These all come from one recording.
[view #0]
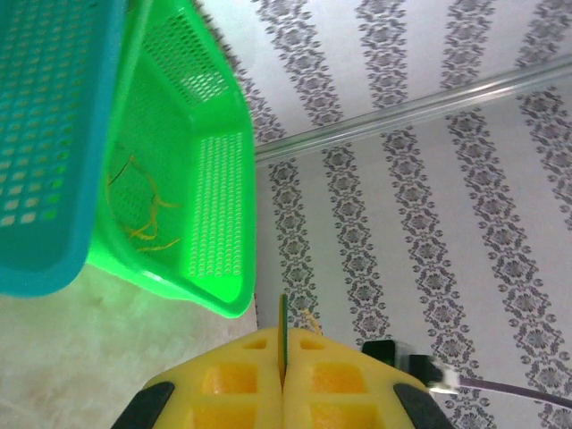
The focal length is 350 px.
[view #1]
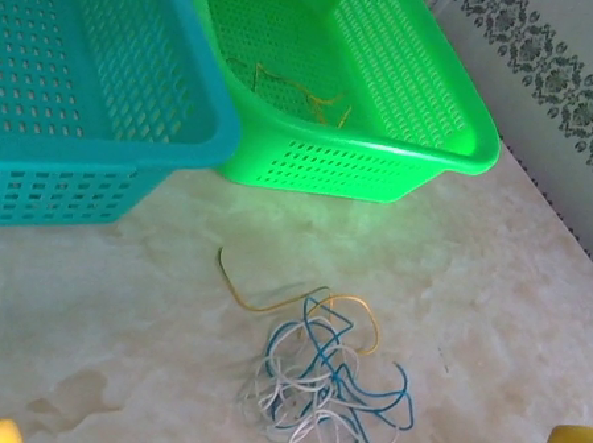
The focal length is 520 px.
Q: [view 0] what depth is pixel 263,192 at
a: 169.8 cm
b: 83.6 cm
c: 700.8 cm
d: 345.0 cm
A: b
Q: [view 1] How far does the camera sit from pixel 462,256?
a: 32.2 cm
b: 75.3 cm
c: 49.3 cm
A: c
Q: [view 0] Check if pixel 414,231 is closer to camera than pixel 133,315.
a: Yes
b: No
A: b
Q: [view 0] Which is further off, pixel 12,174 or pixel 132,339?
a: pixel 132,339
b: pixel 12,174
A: a
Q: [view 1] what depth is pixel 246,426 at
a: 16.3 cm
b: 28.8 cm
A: b
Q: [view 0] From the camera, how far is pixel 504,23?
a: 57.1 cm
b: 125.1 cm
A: a
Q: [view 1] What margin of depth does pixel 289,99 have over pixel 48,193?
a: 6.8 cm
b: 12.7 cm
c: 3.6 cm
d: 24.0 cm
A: d
